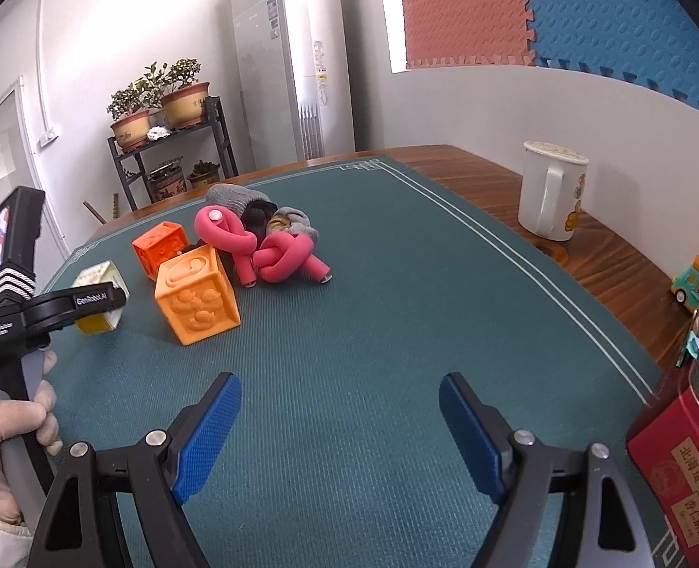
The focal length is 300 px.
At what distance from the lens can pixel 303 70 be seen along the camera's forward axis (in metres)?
0.977

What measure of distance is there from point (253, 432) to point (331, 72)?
135.7cm

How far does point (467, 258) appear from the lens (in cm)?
26.5

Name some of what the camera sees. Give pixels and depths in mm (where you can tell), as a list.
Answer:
- knotted pink foam tube (282,266): 240 mm
- white mug (552,189): 246 mm
- red box (686,474)

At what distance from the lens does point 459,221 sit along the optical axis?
32.7cm

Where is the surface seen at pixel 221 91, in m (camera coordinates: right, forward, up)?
(-0.698, 1.294, 1.083)

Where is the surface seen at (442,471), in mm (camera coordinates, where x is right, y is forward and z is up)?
(47, 122, -93)

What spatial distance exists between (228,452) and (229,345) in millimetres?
88

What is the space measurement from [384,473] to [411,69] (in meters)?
1.052

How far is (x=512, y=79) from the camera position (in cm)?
40.9

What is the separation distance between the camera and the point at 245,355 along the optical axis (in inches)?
7.86

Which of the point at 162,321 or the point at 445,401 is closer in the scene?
the point at 445,401

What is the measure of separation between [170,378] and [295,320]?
108mm

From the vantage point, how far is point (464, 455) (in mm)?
80

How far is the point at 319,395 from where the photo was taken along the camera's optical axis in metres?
0.169

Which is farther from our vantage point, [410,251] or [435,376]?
[410,251]

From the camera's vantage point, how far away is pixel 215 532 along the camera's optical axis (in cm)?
10.0

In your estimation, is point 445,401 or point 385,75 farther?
point 385,75
